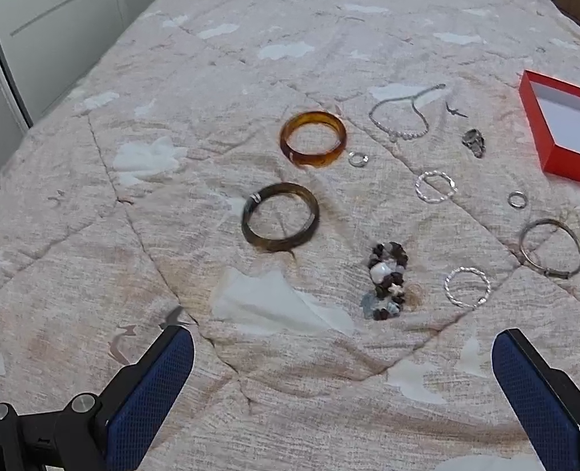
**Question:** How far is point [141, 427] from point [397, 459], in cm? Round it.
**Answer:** 16 cm.

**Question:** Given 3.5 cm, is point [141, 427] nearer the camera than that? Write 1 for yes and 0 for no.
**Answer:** 0

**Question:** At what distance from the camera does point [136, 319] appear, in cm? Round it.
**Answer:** 27 cm.

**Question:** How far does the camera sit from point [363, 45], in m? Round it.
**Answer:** 0.56 m.

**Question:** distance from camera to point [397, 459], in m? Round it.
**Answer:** 0.16 m.

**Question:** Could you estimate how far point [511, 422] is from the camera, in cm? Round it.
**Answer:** 17 cm.

